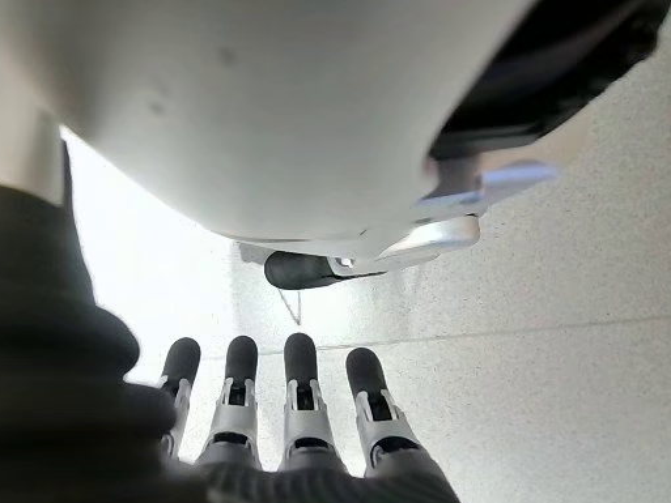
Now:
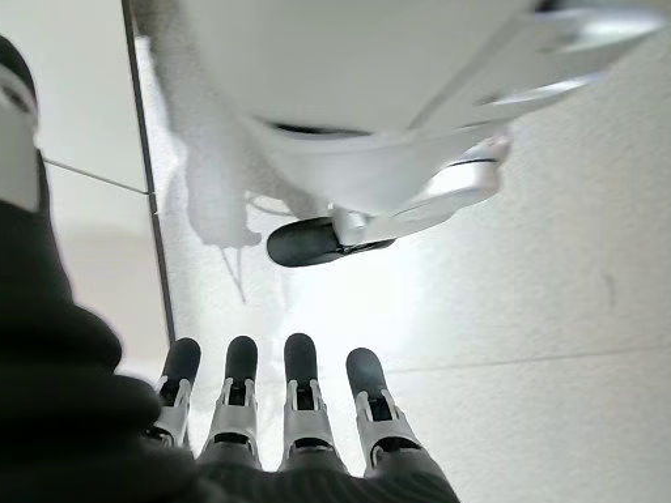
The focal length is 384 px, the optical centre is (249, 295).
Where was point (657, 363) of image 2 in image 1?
[426, 347]
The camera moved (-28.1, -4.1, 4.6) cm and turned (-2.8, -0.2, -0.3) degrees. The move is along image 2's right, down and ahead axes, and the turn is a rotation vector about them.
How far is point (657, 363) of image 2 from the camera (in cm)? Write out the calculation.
Same point in image 1: (426, 347)
Lens distortion: too large to triangulate
Depth ≈ 48.0 cm
